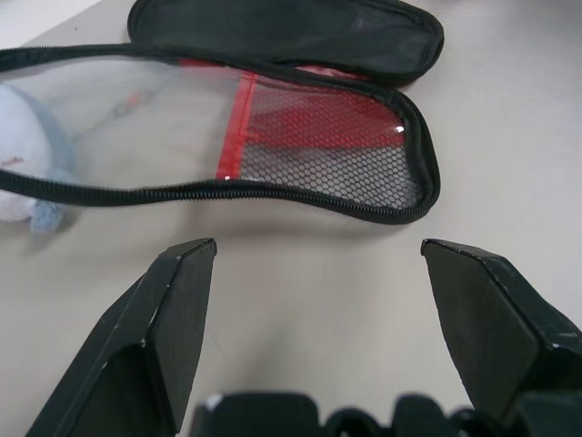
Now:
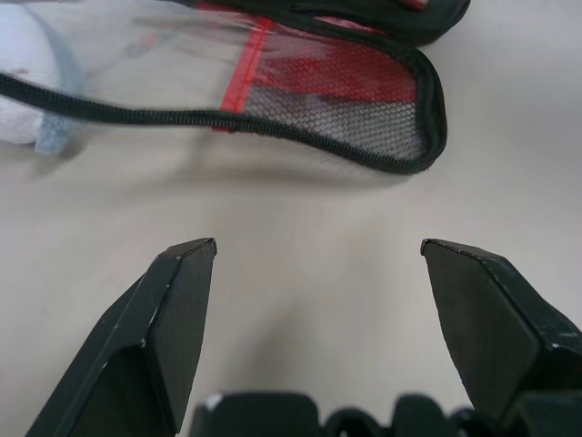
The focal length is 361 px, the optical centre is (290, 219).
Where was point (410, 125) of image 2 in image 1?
[402, 169]
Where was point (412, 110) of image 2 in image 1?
[402, 153]
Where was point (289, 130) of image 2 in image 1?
[285, 190]
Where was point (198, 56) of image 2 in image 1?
[186, 113]
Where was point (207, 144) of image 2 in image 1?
[204, 204]
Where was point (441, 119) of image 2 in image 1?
[432, 163]
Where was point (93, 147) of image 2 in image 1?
[87, 216]
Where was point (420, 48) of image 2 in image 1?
[402, 90]
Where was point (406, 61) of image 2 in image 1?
[391, 105]
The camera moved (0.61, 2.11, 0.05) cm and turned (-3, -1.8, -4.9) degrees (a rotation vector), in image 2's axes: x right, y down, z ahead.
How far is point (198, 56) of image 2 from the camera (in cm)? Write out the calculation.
Match in image 1: (186, 113)
Lens distortion: small
Without the rotation = (186, 113) rotated by (3, 1.8, 4.9) degrees = (207, 85)
Shift in y = 85 - 56 = 29 px
Pixels from centre = 85 - 219 = -134 px
Depth = (focal length × move down - pixels from centre × move ahead) / shift = (361 × 2.11 - (-134) × 0.05) / 29 = (761.71 - (-6.7)) / 29 = 768.41 / 29 = 26.5 cm
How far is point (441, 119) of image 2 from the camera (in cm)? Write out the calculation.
Match in image 1: (432, 163)
Lens distortion: small
Without the rotation = (432, 163) rotated by (3, 1.8, 4.9) degrees = (452, 156)
Shift in y = 156 - 119 = 37 px
Pixels from centre = 156 - 219 = -63 px
Depth = (focal length × move down - pixels from centre × move ahead) / shift = (361 × 2.11 - (-63) × 0.05) / 37 = (761.71 - (-3.15)) / 37 = 764.86 / 37 = 20.7 cm
